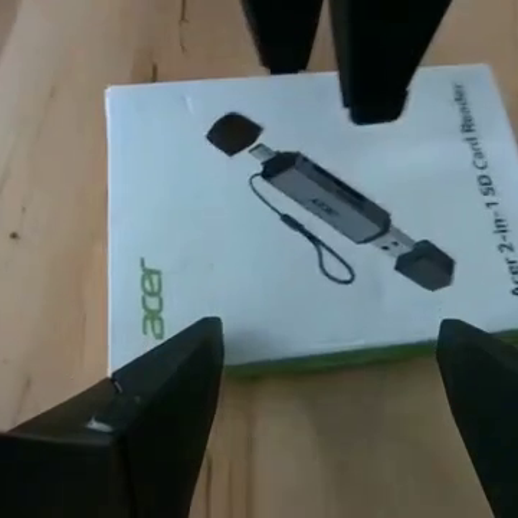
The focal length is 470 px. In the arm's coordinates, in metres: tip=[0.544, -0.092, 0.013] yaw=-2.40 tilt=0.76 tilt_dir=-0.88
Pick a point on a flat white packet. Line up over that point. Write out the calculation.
Flat white packet: at (330, 216)
Spot straight below the gripper: (339, 346)
Gap right in the image ≈ -0.001 m
Gap up in the image ≈ 0.034 m
Image right, in the arm's axes = (cos(yaw), sin(yaw)) = (cos(-2.40), sin(-2.40)) = (-0.737, -0.675)
Image up, in the arm's axes = (-sin(yaw), cos(yaw)) = (0.675, -0.737)
Move = gap right · image right + gap up · image up = -0.001 · (-0.737, -0.675) + 0.034 · (0.675, -0.737) = (0.024, -0.024) m
Goal = tip + move = (0.544, -0.092) + (0.024, -0.024) = (0.568, -0.116) m
Length of the move = √(0.024² + (-0.024)²) = 0.034 m
Already lined up (within 0.02 m)? 0.034 ≥ 0.02, so no
